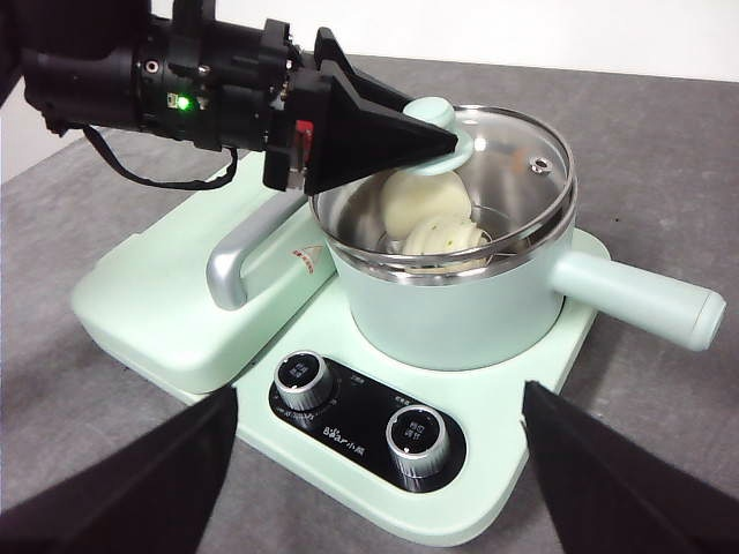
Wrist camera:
more distant of pixel (x=510, y=409) / pixel (x=669, y=324):
Pixel (x=510, y=409).
the griddle lid near (x=173, y=300) depth estimate:
37 centimetres.
pixel (x=126, y=466) camera depth:
8 centimetres.
pixel (x=80, y=480) ↔ the griddle lid near (x=173, y=300) distance:
31 centimetres.
the small steamer near (x=462, y=306) vs pixel (x=80, y=480) nearer:
Pixel (x=80, y=480).
pixel (x=184, y=522) distance from lens:
10 centimetres.
pixel (x=69, y=104) camera depth:
26 centimetres.
viewer distance to pixel (x=372, y=420):
31 centimetres.
